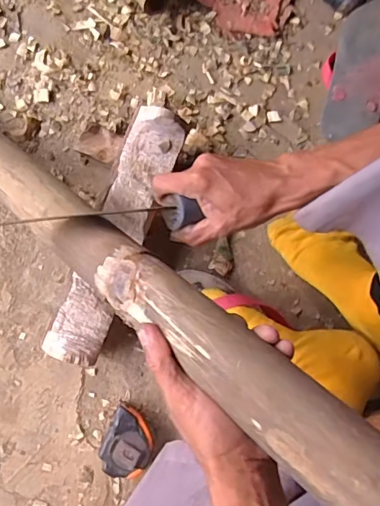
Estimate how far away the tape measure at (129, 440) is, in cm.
54.3
